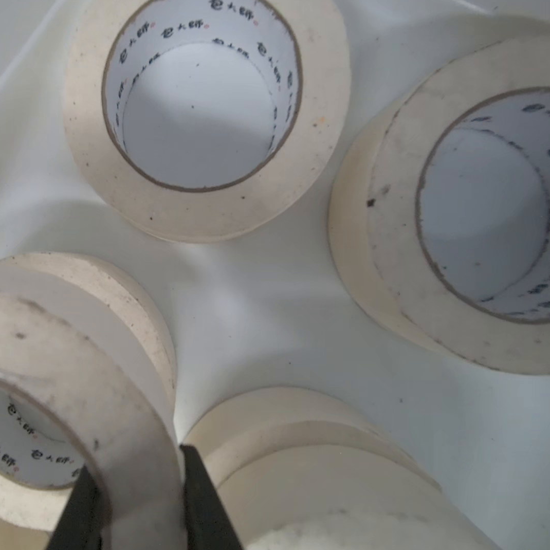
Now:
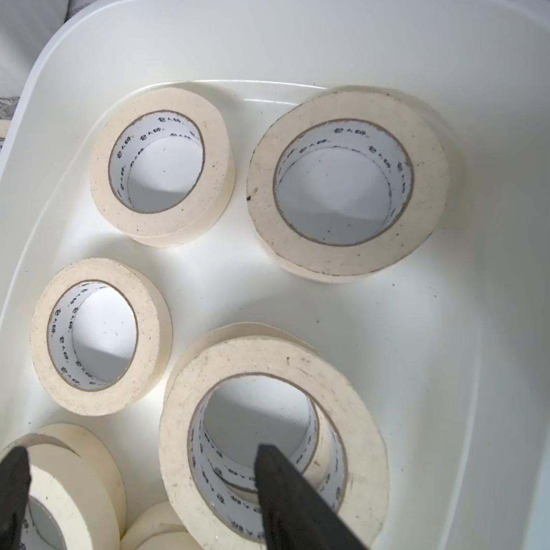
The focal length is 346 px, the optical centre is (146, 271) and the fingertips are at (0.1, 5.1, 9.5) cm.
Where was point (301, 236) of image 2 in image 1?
[449, 291]
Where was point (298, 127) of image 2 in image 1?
[485, 86]
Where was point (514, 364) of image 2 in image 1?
out of view
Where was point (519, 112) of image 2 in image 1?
out of view
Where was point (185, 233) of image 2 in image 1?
[232, 236]
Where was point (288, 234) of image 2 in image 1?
[429, 283]
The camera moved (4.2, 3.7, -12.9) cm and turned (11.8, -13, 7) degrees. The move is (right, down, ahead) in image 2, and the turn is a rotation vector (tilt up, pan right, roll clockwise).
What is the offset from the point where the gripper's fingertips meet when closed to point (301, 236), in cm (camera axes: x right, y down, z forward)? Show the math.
Same point in image 1: (449, 291)
Lens distortion: small
Corrected for the turn = (449, 291) rotated by (-11.8, 13, -7) degrees = (643, 326)
Disparity in x = 643 − 301 = 342 px
Pixels from centre = 643 − 146 = 497 px
Depth = (focal length × move right − pixels from centre × move ahead) ÷ disparity = (346 × 4.2 − 497 × (-12.9)) ÷ 342 = (1453.2 − (-6411.3)) ÷ 342 = 7864.5 ÷ 342 = 23.0 cm
Right of the camera ≈ 10.4 cm
Down from the camera ≈ -2.1 cm
Offset = (right, down, depth) − fingertips = (10.4, -2.1, 23.0) − (0.1, 5.1, 9.5) = (10.3, -7.2, 13.5) cm
Is that point where the fingertips would close? no
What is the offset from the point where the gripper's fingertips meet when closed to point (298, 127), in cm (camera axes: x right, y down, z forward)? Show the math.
Same point in image 1: (485, 86)
Lens distortion: small
Corrected for the turn = (485, 86) rotated by (-11.8, 13, -7) degrees = (600, 82)
Disparity in x = 600 − 298 = 302 px
Pixels from centre = 600 − 146 = 454 px
Depth = (focal length × move right − pixels from centre × move ahead) ÷ disparity = (346 × 4.2 − 454 × (-12.9)) ÷ 302 = (1453.2 − (-5856.6)) ÷ 302 = 7309.8 ÷ 302 = 24.2 cm
Right of the camera ≈ 10.7 cm
Down from the camera ≈ -9.4 cm
Offset = (right, down, depth) − fingertips = (10.7, -9.4, 24.2) − (0.1, 5.1, 9.5) = (10.6, -14.5, 14.7) cm
Is that point where the fingertips would close? no
